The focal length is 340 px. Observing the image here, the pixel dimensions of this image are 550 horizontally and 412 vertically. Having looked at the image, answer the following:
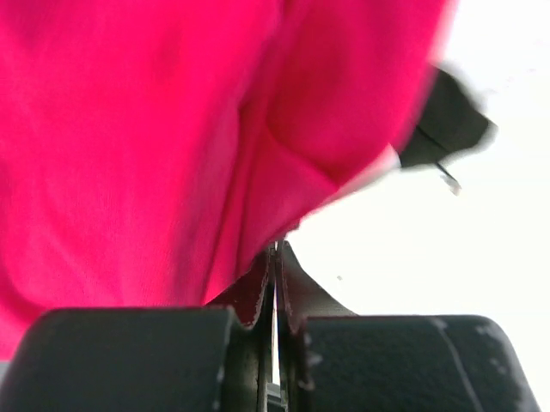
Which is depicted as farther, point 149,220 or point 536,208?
point 536,208

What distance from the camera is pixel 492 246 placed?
19.6 centimetres

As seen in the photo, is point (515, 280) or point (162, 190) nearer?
point (162, 190)

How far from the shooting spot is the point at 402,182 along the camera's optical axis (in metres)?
0.18

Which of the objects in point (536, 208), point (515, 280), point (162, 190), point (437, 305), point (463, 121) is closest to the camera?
point (162, 190)

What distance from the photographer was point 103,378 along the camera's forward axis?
30 mm

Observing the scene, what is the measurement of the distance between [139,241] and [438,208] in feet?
0.50

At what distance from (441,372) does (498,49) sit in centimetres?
14.7

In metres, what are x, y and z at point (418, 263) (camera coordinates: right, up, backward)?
(0.088, -0.035, -0.213)

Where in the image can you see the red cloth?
(155,128)

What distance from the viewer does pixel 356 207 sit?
191 mm

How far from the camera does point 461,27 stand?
0.424 ft

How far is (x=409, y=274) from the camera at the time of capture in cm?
22.0

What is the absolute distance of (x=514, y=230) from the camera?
0.614 feet

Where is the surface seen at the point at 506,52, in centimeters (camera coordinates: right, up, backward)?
(9.0, 6.2, -13.2)

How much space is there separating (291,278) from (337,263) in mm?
127

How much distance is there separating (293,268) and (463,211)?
121 mm

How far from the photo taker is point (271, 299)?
89 millimetres
